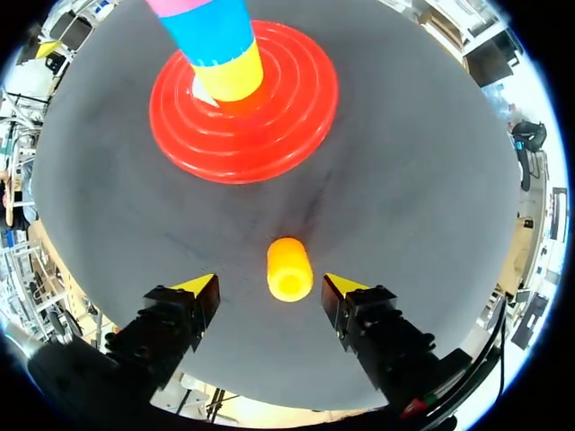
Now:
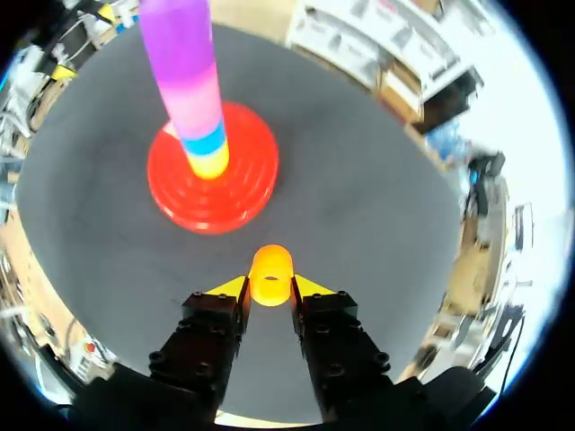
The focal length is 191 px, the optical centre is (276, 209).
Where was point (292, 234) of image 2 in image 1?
[363, 188]
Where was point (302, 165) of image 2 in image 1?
[368, 93]
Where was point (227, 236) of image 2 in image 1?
[270, 191]
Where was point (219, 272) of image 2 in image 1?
[259, 245]
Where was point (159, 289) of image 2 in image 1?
[178, 270]
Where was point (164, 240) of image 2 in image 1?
[180, 204]
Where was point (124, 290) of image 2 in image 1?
[138, 273]
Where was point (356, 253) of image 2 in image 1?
[436, 217]
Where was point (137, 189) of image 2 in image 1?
[143, 142]
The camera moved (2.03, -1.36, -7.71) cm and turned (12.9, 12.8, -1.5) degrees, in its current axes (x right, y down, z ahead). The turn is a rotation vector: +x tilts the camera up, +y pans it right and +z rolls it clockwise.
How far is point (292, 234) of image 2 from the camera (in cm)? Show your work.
Match in image 1: (363, 188)
Lens distortion: too large to triangulate
Depth by eye ≈ 24.8 cm
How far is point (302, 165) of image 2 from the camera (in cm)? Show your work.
Match in image 1: (368, 93)
Lens distortion: too large to triangulate
Depth by eye ≈ 26.2 cm
